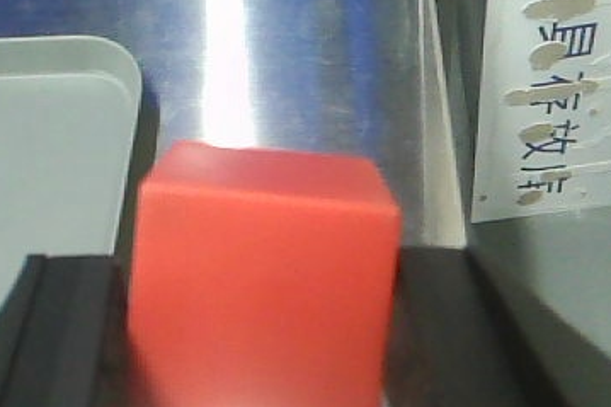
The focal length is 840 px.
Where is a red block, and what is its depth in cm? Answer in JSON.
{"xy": [266, 249], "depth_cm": 10.2}
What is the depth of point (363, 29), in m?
0.383
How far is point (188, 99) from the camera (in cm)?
37.3
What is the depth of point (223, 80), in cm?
37.7
